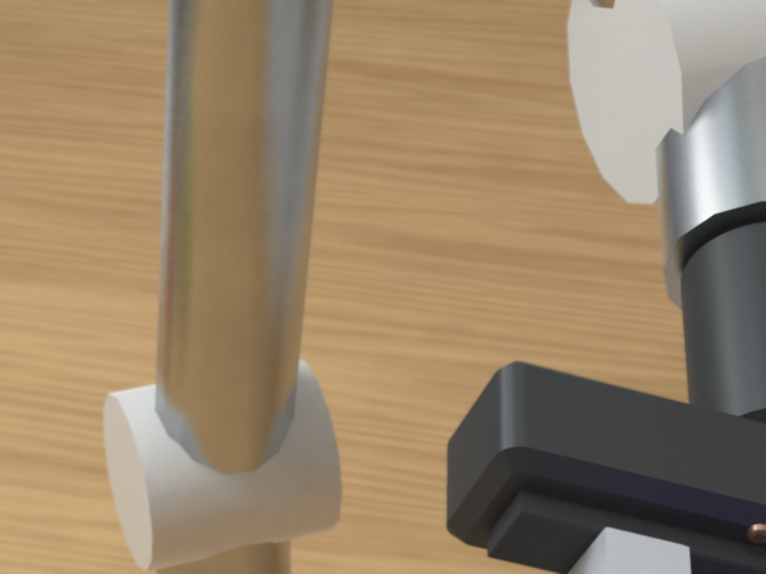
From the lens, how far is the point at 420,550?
0.97 meters

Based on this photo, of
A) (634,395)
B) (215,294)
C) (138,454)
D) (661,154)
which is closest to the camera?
(634,395)

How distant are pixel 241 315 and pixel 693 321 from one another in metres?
0.26

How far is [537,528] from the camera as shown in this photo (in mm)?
456

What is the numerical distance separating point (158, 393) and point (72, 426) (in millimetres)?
265

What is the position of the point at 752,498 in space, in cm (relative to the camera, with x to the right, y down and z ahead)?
(7.4, 4.2, 46.4)

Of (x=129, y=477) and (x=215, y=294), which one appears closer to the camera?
(x=215, y=294)

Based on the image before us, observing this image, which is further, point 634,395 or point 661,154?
point 661,154

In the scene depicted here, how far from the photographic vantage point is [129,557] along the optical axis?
96.5 centimetres

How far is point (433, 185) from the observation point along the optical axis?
1.25 m

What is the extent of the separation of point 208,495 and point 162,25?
66.9cm

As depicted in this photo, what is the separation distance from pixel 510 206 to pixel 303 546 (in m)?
0.31

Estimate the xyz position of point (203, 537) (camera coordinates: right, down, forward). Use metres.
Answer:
(-0.062, 0.087, 0.803)

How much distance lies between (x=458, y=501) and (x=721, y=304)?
0.08 metres

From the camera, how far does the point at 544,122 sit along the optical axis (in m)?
1.31

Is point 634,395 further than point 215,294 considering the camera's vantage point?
No

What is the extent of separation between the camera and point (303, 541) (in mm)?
975

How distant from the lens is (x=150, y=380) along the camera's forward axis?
1080 millimetres

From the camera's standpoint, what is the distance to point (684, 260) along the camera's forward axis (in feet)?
1.74

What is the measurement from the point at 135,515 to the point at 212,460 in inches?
1.64

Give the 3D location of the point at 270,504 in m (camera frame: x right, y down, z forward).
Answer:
(-0.039, 0.076, 0.804)

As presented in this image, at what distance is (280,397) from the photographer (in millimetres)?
782

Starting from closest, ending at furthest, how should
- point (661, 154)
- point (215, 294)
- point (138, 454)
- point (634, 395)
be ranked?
point (634, 395)
point (661, 154)
point (215, 294)
point (138, 454)
